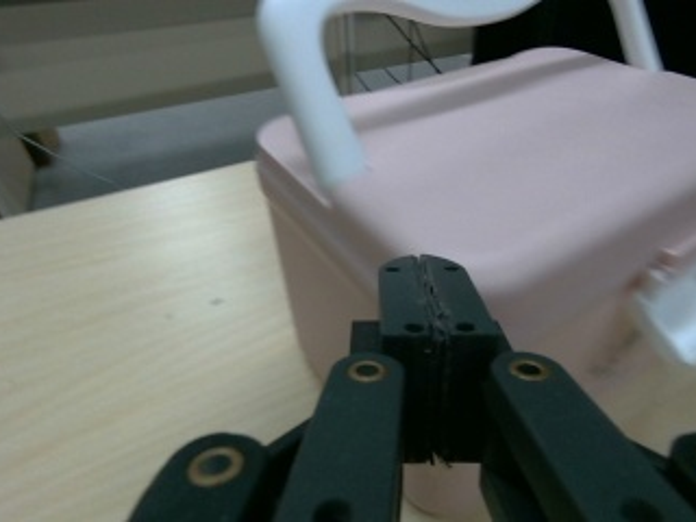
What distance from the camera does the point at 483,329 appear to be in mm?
77

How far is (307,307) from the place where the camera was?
241 millimetres

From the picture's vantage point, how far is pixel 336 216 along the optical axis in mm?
169

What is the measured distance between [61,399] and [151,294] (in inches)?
3.64

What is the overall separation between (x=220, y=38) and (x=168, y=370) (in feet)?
4.62

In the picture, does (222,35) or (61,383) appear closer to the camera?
(61,383)

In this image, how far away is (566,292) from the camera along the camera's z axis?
0.14 metres

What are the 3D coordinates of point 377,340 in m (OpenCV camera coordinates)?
(0.005, 0.015, 0.086)

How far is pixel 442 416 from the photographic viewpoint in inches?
3.15

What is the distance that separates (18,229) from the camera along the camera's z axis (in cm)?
43.9

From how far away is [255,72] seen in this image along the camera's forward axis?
1568 millimetres

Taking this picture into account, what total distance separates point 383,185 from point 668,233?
0.11 metres

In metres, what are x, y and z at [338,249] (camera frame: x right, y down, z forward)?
(-0.003, -0.004, 0.173)

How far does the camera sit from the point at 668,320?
174 mm

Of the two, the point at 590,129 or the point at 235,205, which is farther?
the point at 235,205

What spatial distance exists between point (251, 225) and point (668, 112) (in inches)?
12.61

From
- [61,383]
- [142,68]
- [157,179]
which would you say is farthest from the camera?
[157,179]

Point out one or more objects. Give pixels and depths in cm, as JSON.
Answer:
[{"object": "latch", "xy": [694, 312], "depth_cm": 17.8}, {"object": "box", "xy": [529, 164], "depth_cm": 17.3}]
